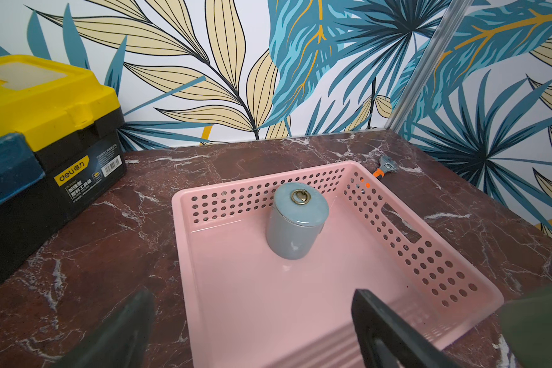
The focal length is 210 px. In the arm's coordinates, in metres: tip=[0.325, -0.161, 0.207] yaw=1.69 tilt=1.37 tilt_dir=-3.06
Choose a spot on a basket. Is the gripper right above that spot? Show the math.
Basket: at (277, 301)
Spot straight below the gripper: below the image
Gap right in the image ≈ 0.063 m
Gap up in the image ≈ 0.080 m
Image right, in the arm's axes = (cos(yaw), sin(yaw)) = (cos(1.69), sin(1.69)) = (-0.119, 0.993)
Image up, in the arm's axes = (-sin(yaw), cos(yaw)) = (-0.993, -0.119)
Move = gap right × image right + gap up × image up = 0.063 × (-0.119, 0.993) + 0.080 × (-0.993, -0.119) = (-0.087, 0.053) m
Goal = tip + move = (0.325, -0.161) + (-0.087, 0.053) = (0.238, -0.108) m
Distance to move = √((-0.087)² + 0.053²) = 0.102 m
Lined up (within 0.02 m)? 0.102 ≥ 0.02, so no
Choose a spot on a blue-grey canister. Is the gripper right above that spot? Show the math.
Blue-grey canister: at (293, 227)
Spot straight below the gripper: below the image
Gap right in the image ≈ 0.073 m
Gap up in the image ≈ 0.137 m
Image right, in the arm's axes = (cos(yaw), sin(yaw)) = (cos(1.69), sin(1.69)) = (-0.119, 0.993)
Image up, in the arm's axes = (-sin(yaw), cos(yaw)) = (-0.993, -0.119)
Move = gap right × image right + gap up × image up = 0.073 × (-0.119, 0.993) + 0.137 × (-0.993, -0.119) = (-0.145, 0.056) m
Goal = tip + move = (0.325, -0.161) + (-0.145, 0.056) = (0.180, -0.105) m
Distance to move = √((-0.145)² + 0.056²) = 0.155 m
Lined up (within 0.02 m)? 0.155 ≥ 0.02, so no
